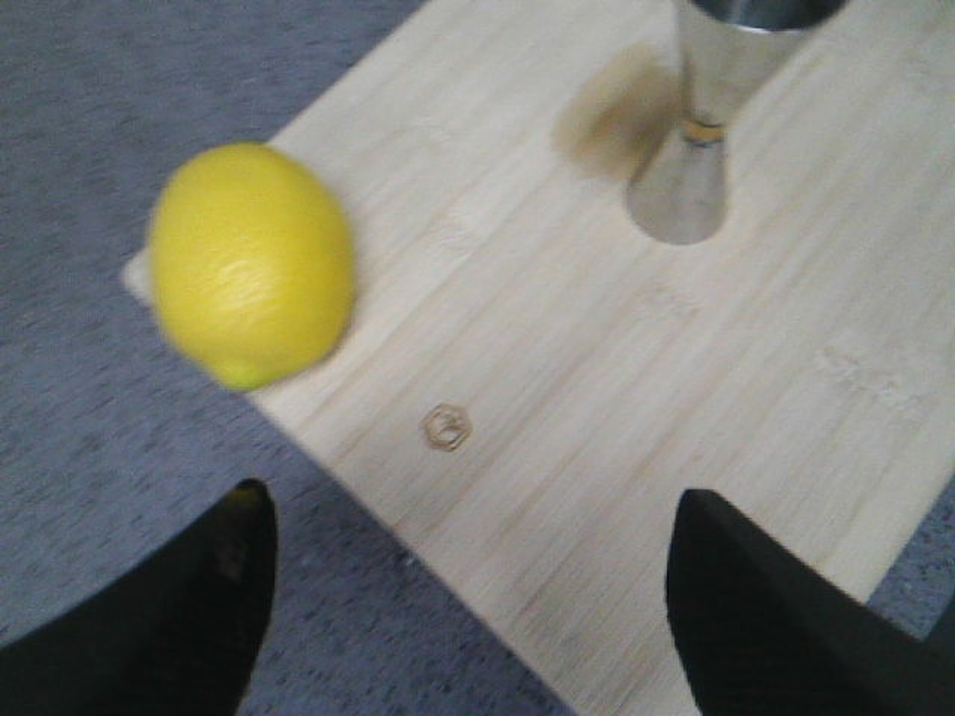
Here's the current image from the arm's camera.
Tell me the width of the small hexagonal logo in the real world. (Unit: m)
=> 0.017 m
